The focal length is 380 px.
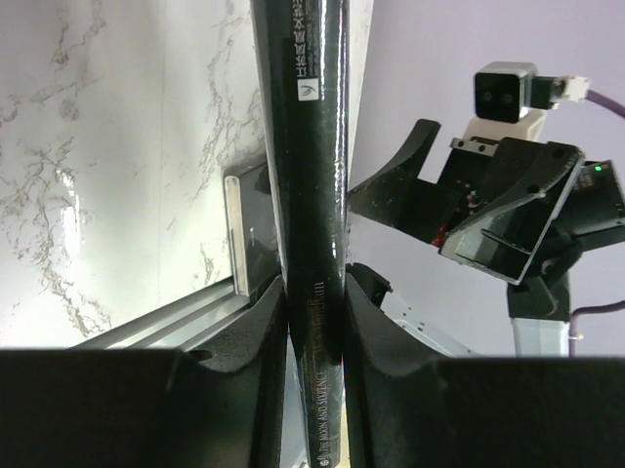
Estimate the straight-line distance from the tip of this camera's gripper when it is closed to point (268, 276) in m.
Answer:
0.35

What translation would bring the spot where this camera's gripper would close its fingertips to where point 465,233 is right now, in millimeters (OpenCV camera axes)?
(91, -20, 81)

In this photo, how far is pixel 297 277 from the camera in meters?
0.11

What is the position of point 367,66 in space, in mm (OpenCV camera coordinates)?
(100, -341, 769)

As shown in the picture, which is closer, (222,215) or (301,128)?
(301,128)

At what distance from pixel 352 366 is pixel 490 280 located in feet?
2.46

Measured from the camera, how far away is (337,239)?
10.5 centimetres

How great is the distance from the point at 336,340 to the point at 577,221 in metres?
0.30

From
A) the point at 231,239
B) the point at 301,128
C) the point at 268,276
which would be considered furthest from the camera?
the point at 268,276

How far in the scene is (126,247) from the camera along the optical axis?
12.05 inches

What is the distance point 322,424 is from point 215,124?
12.17 inches

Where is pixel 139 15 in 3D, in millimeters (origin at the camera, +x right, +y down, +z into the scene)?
(-129, -159, 273)

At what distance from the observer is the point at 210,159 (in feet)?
1.24

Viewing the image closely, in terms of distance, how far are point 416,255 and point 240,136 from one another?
0.52 metres

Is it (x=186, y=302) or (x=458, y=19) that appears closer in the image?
(x=186, y=302)

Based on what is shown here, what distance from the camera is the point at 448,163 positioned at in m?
0.34

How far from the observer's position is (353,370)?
104 millimetres

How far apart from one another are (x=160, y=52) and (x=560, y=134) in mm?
668

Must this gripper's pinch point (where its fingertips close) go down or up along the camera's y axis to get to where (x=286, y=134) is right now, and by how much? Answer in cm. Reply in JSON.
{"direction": "up", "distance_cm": 4.2}

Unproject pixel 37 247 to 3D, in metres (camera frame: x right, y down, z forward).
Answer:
(-0.179, 0.008, 0.241)

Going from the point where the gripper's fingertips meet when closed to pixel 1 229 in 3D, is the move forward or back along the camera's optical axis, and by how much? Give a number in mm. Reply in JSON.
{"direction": "forward", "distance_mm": 71}

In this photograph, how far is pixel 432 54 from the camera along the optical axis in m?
0.72

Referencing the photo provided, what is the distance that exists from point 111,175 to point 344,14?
0.26 metres

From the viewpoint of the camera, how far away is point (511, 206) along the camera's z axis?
0.793 feet

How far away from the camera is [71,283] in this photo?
0.27 meters

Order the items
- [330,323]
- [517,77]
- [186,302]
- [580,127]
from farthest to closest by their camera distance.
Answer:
[580,127] → [186,302] → [517,77] → [330,323]

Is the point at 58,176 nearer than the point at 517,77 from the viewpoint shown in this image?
Yes
